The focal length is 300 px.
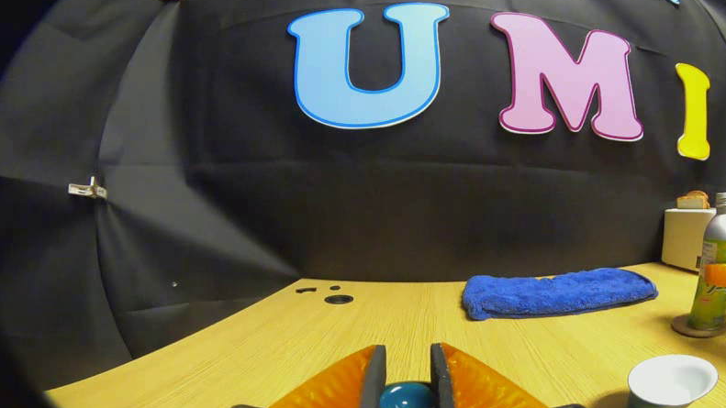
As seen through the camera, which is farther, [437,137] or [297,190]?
[297,190]

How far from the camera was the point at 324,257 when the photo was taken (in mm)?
632

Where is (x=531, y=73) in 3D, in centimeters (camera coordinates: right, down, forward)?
(33.2, -31.2, 47.5)

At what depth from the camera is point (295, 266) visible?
64.9cm

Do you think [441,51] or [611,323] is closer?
[611,323]

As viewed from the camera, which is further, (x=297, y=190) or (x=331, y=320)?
(x=297, y=190)

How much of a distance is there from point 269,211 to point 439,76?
1.567 feet

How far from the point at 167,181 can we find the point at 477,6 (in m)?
0.84

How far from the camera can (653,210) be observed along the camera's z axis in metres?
0.45

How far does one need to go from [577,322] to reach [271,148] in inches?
26.39

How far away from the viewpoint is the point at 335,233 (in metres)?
0.62

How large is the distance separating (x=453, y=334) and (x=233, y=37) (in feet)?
2.77

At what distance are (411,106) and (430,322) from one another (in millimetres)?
438

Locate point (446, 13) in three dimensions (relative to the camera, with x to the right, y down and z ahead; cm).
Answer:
(15.8, -47.1, 49.0)

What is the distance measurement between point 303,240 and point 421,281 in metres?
0.28

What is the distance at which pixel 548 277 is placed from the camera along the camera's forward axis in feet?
1.76

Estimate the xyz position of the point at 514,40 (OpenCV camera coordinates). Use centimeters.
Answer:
(30.1, -40.1, 47.0)

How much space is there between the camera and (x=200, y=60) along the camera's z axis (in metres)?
0.59

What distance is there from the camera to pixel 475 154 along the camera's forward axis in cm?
53.2

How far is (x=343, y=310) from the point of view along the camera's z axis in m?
0.47

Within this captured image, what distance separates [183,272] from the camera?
581mm
